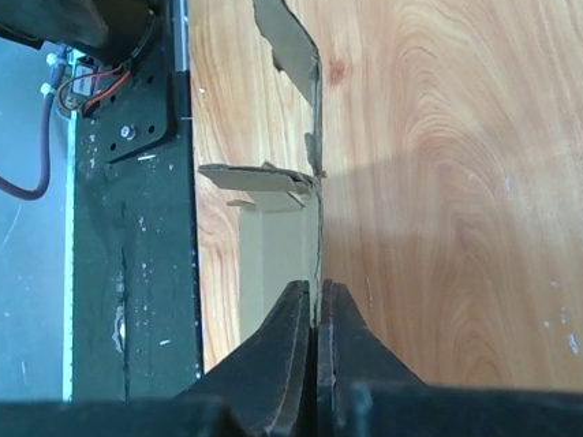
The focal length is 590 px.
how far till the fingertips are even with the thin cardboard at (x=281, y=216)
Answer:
roughly 14.4 cm
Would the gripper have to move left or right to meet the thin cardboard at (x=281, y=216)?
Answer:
left
